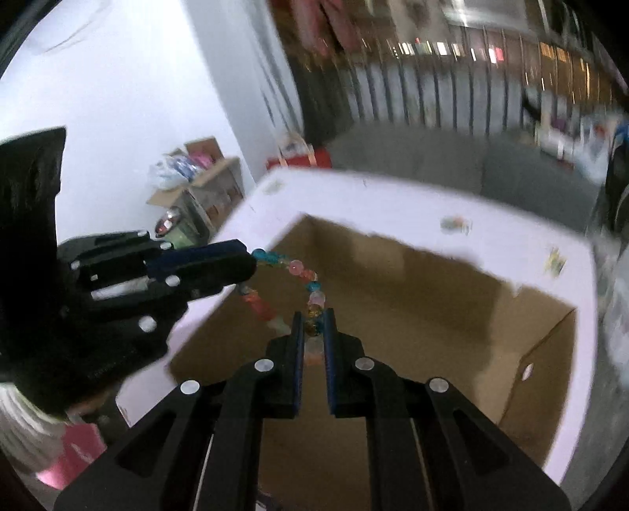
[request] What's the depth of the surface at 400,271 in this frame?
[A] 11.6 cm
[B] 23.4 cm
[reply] [B]
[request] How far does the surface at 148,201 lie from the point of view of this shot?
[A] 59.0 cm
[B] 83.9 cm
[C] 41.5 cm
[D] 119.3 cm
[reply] [D]
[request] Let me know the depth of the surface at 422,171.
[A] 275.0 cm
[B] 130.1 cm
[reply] [B]
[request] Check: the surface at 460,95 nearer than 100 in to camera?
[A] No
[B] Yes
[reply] [B]
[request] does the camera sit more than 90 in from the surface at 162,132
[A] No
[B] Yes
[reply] [A]
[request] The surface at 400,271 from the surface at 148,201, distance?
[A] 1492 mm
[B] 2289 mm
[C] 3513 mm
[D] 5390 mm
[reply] [A]
